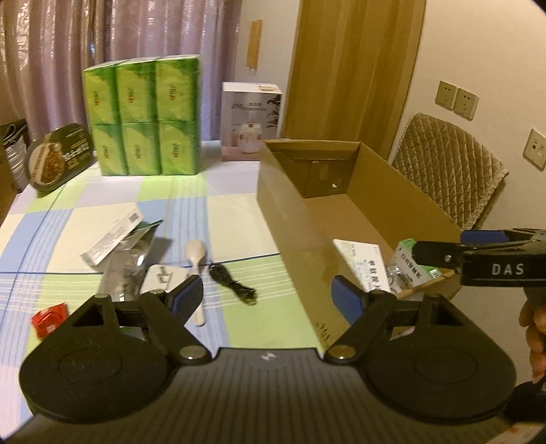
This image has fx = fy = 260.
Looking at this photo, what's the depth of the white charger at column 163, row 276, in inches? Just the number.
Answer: 11.9
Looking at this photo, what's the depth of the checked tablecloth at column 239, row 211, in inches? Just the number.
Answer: 18.5
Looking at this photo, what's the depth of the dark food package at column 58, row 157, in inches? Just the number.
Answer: 17.2
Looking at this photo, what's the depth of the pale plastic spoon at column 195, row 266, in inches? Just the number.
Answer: 13.5
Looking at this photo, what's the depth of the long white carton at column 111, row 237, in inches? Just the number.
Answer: 13.2
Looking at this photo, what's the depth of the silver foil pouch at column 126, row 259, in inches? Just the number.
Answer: 10.9
